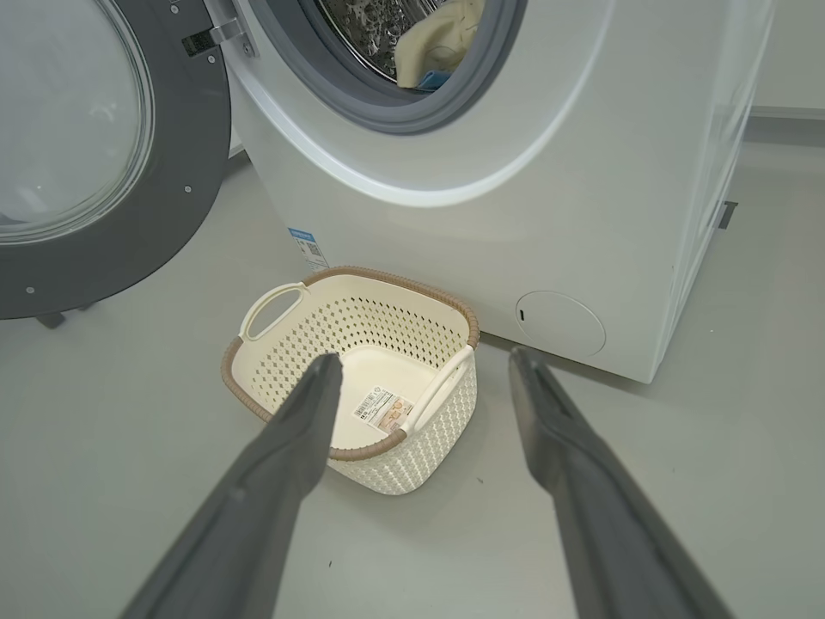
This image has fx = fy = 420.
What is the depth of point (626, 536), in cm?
6.5
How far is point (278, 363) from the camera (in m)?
0.605
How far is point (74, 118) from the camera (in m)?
0.416
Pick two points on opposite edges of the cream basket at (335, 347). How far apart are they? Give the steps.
Actual size ≈ 32.9 cm
Edge pixels: (257, 299), (465, 427)
Size in pixels = √((465 - 257)² + (427 - 299)²) = 244 px
